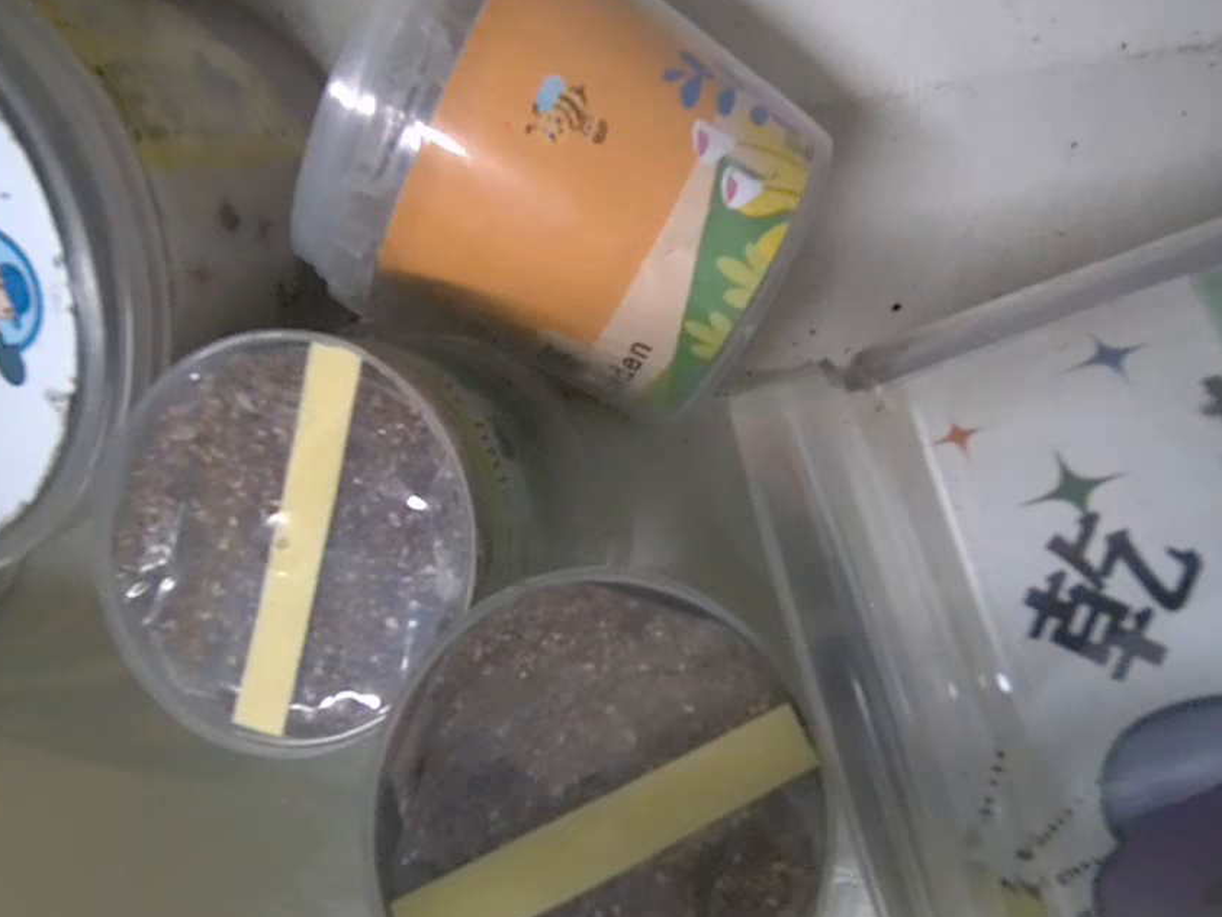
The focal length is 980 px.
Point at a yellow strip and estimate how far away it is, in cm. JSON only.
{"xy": [333, 362], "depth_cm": 12.7}
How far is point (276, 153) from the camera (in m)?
0.163
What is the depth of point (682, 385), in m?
0.151
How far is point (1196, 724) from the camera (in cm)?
10.0
